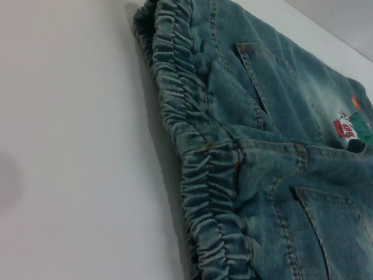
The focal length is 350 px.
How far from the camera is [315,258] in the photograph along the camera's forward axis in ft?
0.914

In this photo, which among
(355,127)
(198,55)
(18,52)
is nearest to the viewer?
(18,52)

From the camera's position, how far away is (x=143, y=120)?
24.0 centimetres

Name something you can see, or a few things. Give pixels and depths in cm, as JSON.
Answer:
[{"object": "ruffled waist", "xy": [198, 158], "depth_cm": 22.4}]

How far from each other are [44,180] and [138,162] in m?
0.061

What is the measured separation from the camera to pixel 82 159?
0.195 metres

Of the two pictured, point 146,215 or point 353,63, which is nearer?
point 146,215

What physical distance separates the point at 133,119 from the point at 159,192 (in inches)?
2.01

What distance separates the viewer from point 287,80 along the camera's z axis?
411mm

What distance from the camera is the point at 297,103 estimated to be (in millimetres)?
402

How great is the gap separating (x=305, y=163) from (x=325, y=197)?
0.075 meters

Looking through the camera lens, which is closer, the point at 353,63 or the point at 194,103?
the point at 194,103

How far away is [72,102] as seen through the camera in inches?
8.18

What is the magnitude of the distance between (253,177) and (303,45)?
1.147ft

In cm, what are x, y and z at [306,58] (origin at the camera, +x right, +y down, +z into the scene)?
(16.8, -11.4, 48.6)

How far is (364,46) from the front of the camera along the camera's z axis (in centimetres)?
73.0

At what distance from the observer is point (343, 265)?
30.8 centimetres

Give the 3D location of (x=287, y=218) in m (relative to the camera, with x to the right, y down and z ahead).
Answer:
(0.082, 0.059, 0.278)
